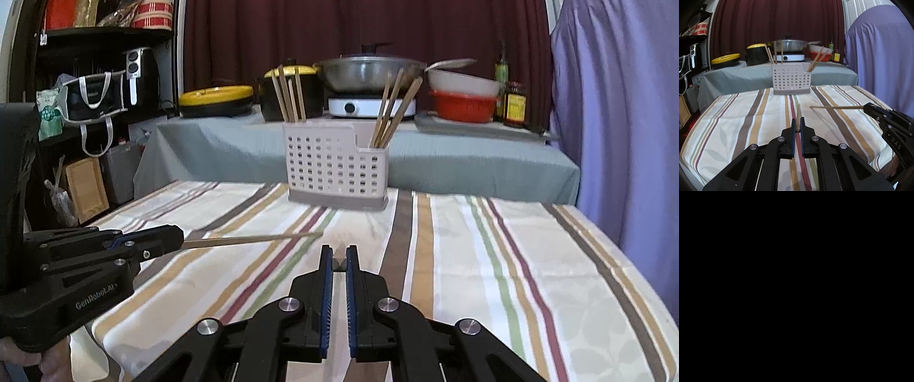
Query: Farther one, the wok seen at x=788, y=45 or the perforated utensil caddy seen at x=791, y=79?
Result: The wok.
Query: Depth to the striped tablecloth seen at x=737, y=117, please. Round it.
Result: 10 in.
Query: Distance of point x=787, y=168 from the lens? Round it.
Result: 6 in.
Query: How far into the scene is point x=756, y=91, counting from the camera? Round it.
Result: 18 in.
Query: Compute the depth of point x=785, y=84 in camera coordinates. Round it.
Result: 16 in.
Query: So how far away from us is point x=852, y=121 in this picture? Round it.
Result: 10 in.
Query: Which has more distance from the camera: point x=784, y=115 or point x=736, y=80?
Result: Point x=736, y=80.
